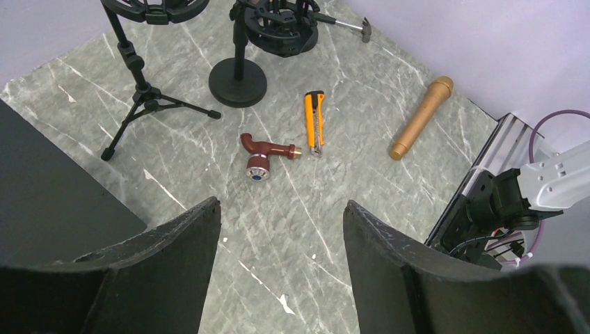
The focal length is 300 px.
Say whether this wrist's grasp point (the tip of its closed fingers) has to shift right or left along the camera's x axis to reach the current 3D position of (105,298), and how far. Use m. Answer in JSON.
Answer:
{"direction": "left", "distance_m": 0.031}

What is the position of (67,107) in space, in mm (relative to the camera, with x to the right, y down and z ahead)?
(-382, -103, 499)

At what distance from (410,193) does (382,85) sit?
245 millimetres

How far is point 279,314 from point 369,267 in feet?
1.276

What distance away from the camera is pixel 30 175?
0.894ft

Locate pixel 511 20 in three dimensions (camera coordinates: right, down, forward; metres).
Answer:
(0.413, -0.282, 0.564)

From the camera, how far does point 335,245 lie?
0.493 meters

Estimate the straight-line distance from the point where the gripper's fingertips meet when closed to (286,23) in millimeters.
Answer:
302

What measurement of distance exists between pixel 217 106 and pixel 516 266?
61.6cm

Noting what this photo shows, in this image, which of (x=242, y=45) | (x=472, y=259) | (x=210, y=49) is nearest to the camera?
(x=242, y=45)

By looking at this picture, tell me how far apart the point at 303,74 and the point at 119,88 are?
0.346 metres

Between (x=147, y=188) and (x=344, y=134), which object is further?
(x=344, y=134)

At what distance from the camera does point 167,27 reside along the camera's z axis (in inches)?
23.72

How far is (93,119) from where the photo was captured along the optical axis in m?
0.500

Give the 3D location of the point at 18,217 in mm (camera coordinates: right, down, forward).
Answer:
(-259, 46, 279)

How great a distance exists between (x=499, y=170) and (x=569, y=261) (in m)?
0.203

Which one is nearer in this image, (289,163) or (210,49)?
(289,163)

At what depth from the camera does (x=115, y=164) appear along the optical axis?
0.478 metres

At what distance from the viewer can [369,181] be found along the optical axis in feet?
1.809

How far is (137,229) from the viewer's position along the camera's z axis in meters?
0.413

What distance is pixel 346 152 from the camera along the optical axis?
0.567m

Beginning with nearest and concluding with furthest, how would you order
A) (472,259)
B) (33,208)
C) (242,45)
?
(33,208) < (242,45) < (472,259)

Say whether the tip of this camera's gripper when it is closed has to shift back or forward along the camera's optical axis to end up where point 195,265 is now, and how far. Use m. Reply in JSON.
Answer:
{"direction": "back", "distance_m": 0.039}

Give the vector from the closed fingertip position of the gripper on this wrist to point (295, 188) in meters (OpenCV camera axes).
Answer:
(0.008, 0.016, 0.370)

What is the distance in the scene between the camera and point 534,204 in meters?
0.413

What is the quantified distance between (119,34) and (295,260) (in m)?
0.390
